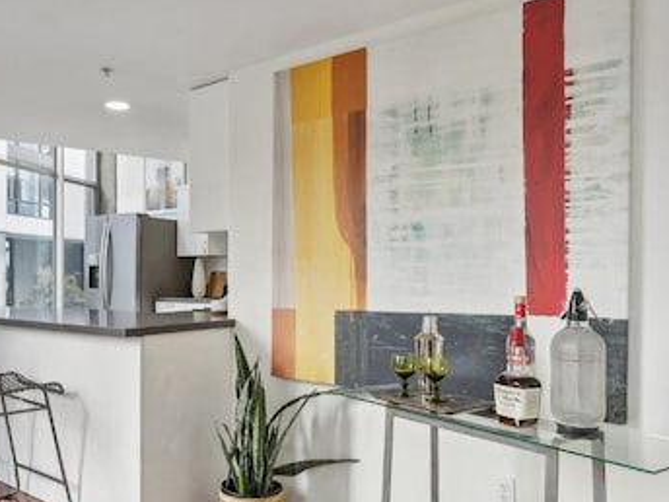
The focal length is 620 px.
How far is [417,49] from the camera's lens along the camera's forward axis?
2.57 meters

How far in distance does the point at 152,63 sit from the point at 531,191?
1.86 meters

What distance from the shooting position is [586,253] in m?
2.19

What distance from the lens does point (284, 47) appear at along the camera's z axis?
2852 mm

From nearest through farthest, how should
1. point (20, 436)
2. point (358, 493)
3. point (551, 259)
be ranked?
point (551, 259)
point (358, 493)
point (20, 436)

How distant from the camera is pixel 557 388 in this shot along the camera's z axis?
2.01 metres

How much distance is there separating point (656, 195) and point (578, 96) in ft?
1.35

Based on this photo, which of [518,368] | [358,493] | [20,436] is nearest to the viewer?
[518,368]

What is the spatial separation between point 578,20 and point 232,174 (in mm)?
1616

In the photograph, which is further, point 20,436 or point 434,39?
point 20,436

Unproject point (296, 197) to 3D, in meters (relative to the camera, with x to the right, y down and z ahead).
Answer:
(-0.19, -0.24, 2.88)

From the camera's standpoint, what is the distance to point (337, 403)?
2765mm

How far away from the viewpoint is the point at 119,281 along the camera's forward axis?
5.23m

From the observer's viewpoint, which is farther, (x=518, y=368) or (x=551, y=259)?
(x=551, y=259)

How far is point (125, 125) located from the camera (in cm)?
421

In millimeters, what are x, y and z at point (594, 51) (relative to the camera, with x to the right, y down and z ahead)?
(838, -651, 2215)

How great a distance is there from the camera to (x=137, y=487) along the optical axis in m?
2.62

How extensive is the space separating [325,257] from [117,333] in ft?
3.21

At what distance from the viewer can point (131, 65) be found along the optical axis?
302 cm

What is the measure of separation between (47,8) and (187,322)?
145 centimetres

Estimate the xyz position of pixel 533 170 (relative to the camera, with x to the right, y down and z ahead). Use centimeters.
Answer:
(68, -28, 230)

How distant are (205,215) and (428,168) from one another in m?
1.39
